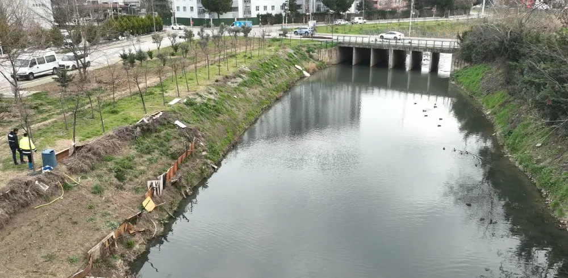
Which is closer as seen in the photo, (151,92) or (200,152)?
(200,152)

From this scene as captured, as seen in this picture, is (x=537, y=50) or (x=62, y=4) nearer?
(x=537, y=50)

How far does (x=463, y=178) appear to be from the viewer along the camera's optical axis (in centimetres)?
2361

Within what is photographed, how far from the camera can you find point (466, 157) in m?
26.5

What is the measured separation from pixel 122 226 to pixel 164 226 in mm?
2555

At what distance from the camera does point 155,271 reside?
16109 millimetres

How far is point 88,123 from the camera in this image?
2445 centimetres

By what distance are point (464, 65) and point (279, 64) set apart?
21.1 meters

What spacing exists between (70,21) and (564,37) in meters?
34.4

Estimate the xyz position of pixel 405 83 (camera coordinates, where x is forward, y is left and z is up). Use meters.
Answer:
(49.62, -13.95, 6.44)

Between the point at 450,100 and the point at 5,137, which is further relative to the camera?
the point at 450,100

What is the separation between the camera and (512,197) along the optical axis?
2136cm

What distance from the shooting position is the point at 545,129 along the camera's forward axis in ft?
77.4

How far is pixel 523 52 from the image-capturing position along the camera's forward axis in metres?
30.7

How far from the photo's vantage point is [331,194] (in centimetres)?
2153

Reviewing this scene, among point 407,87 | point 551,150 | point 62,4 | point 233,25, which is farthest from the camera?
point 233,25

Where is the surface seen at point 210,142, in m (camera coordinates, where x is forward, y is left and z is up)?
(26.41, 4.50, -0.23)

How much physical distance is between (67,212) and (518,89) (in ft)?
89.8

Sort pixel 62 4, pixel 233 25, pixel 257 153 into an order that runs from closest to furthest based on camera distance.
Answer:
pixel 257 153
pixel 62 4
pixel 233 25

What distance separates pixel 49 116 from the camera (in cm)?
2545

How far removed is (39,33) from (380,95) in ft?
101

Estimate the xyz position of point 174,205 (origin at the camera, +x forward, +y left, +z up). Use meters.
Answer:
(20.33, 5.18, -3.15)

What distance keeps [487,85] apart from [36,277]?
3760cm
